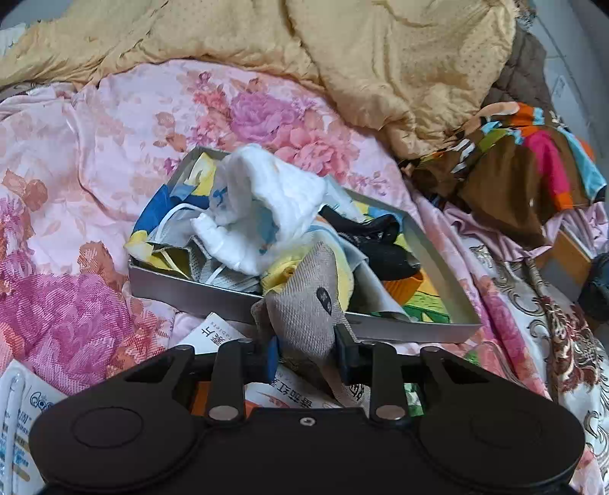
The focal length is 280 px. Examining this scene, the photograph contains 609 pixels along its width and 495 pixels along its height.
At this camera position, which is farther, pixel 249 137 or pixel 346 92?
pixel 346 92

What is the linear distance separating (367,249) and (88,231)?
0.251 metres

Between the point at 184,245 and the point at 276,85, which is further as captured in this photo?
the point at 276,85

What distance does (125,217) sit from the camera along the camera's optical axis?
0.239 meters

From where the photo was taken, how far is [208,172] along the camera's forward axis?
0.346 metres

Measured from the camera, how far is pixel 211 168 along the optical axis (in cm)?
35.3

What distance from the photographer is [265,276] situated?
0.206m

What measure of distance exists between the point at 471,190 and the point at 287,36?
1.669ft

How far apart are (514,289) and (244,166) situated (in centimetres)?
45.6

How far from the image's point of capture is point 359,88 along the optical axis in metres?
0.467

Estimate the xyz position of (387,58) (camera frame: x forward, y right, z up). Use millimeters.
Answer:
(625, 223, 572)

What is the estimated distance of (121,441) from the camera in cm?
4.2

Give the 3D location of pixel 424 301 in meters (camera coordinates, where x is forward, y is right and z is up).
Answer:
(0.335, 0.146, -0.049)

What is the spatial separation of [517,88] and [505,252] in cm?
48.4

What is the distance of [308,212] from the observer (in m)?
0.221

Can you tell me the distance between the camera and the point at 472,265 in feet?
1.306

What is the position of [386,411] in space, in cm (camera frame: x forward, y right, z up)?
(6.0, 1.9, -3.6)

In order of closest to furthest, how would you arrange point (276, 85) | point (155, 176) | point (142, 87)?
1. point (155, 176)
2. point (142, 87)
3. point (276, 85)

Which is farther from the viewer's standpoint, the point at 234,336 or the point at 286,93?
the point at 286,93

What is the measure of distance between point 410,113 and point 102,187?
553 mm

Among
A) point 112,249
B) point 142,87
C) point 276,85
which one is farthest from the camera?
point 276,85

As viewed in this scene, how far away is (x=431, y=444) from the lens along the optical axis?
47mm

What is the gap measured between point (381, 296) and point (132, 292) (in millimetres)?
189
